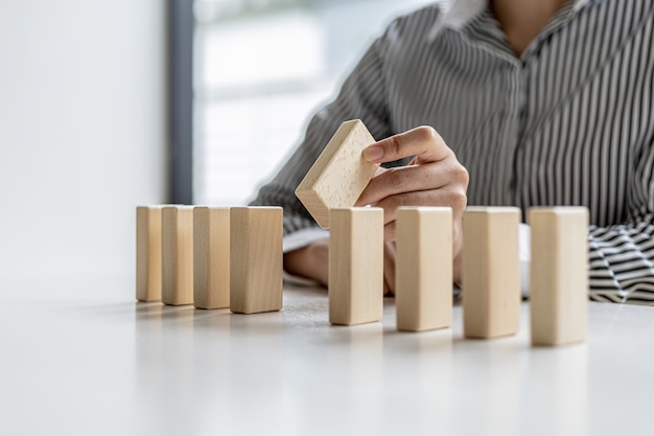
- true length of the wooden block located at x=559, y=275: 2 inches.
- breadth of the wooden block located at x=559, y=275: 1 inch.
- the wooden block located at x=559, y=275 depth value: 19 inches.
